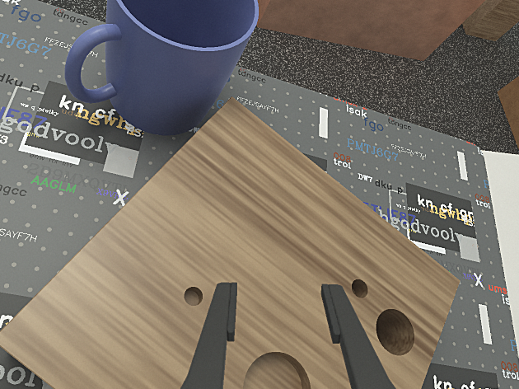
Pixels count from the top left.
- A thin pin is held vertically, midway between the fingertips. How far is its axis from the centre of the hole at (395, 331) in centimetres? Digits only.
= 13.2
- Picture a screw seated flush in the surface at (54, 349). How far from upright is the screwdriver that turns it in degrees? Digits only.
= 0
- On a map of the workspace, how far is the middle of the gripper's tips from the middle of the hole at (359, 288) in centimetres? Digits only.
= 11.3
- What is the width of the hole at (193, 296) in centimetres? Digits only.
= 1.1
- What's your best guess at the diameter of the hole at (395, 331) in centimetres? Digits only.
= 3.0
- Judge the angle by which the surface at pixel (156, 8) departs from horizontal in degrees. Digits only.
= 87
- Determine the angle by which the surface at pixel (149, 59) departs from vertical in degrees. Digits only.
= 1
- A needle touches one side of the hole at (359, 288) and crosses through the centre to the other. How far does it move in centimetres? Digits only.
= 1.3
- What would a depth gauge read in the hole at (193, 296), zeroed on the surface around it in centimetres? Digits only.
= 1.0
